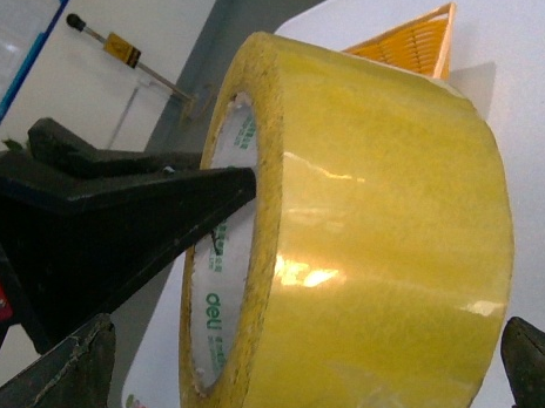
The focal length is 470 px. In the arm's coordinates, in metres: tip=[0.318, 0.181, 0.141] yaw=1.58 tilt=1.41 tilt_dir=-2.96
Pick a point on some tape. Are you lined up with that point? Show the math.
Tape: pixel (344, 300)
Where the gripper would land if it went straight down: (306, 329)
Gap right in the picture: about 0.020 m
Gap up in the picture: about -0.009 m (measured parallel to the ground, though from here the point appears above the landing spot)
Picture right, in the arm's axes = (cos(yaw), sin(yaw)) = (cos(1.58), sin(1.58)) = (-0.009, 1.000)
Picture up, in the arm's axes = (-sin(yaw), cos(yaw)) = (-1.000, -0.009)
Move = gap right * picture right + gap up * picture up = 0.020 * (-0.009, 1.000) + (-0.009) * (-1.000, -0.009) = (0.009, 0.020) m
Target = tip + move = (0.318, 0.181) + (0.009, 0.020) = (0.327, 0.201) m
Distance to move = sqrt(0.009^2 + 0.020^2) = 0.022 m
Lined up (within 0.02 m)? 0.022 >= 0.02, so no
